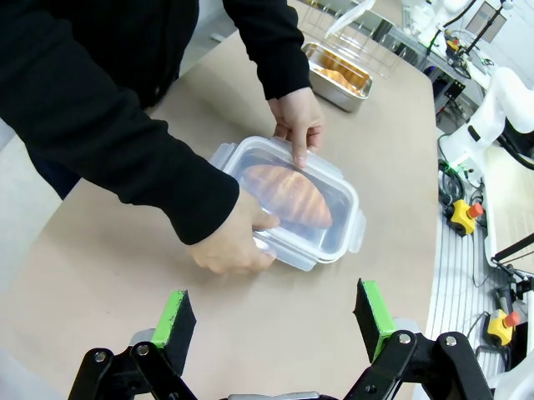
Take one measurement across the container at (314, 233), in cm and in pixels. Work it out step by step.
Physical size ≈ 20.1 cm
Edges: (261, 138), (331, 262)
Apparent size = √((331 - 261)² + (262 - 138)²) = 142 px
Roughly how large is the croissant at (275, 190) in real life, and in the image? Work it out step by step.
Physical size ≈ 12.8 cm
Edges: (242, 180), (327, 207)
Apparent size = √((327 - 242)² + (207 - 180)²) = 89 px
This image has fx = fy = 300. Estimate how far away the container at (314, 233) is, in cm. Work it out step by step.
Distance = focal length × physical size / apparent size = 300 × 20.1 / 142 = 42.5 cm
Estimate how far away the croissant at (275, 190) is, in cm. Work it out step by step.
Distance = focal length × physical size / apparent size = 300 × 12.8 / 89 = 43.1 cm
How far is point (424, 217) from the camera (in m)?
0.562
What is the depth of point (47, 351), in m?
0.265
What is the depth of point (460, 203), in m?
0.764
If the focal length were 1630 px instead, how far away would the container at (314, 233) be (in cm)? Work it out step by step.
Distance = focal length × physical size / apparent size = 1630 × 20.1 / 142 = 230.7 cm
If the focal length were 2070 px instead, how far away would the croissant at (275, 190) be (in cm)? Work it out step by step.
Distance = focal length × physical size / apparent size = 2070 × 12.8 / 89 = 297.7 cm
